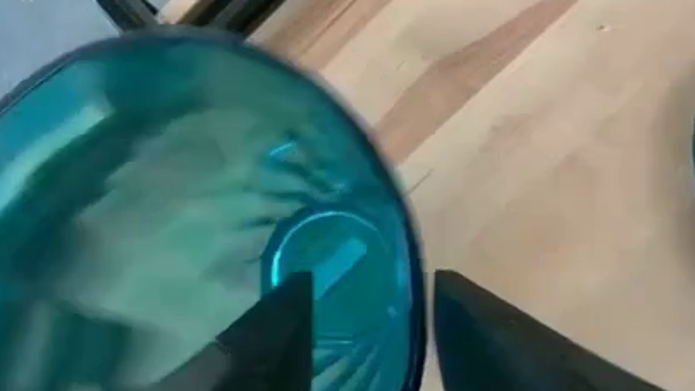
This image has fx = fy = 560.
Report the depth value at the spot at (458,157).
23.6 cm.
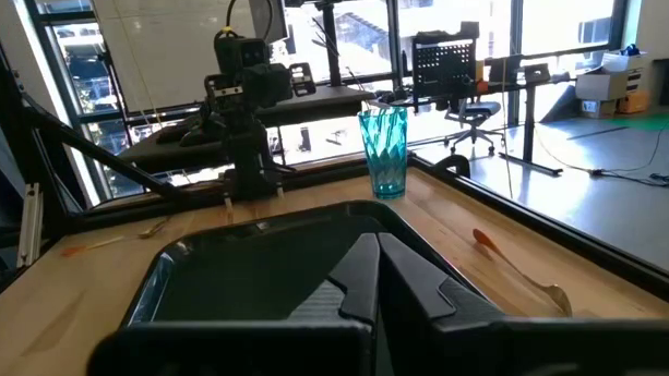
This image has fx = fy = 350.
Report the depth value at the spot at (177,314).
40.2 cm.
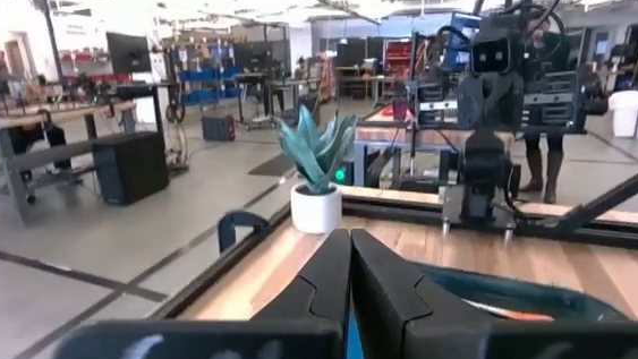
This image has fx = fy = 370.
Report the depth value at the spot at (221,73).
505.6 cm.
